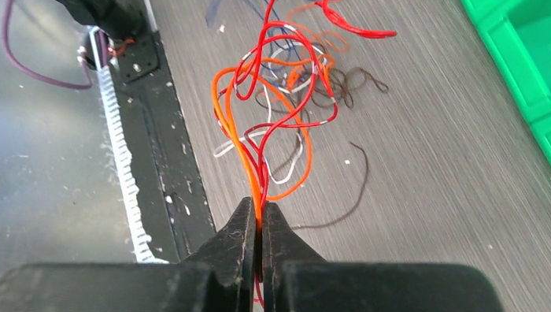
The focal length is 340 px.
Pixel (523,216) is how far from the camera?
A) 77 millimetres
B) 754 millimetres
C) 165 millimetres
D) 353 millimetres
D) 353 millimetres
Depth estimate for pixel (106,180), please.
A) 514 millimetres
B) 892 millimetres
A) 514 millimetres
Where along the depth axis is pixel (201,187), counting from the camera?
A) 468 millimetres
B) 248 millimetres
A) 468 millimetres
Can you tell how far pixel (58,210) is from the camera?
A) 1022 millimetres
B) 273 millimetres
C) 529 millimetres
C) 529 millimetres
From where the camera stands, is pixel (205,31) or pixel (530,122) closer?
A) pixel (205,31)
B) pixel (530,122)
B) pixel (530,122)
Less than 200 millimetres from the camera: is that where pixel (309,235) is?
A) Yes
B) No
B) No
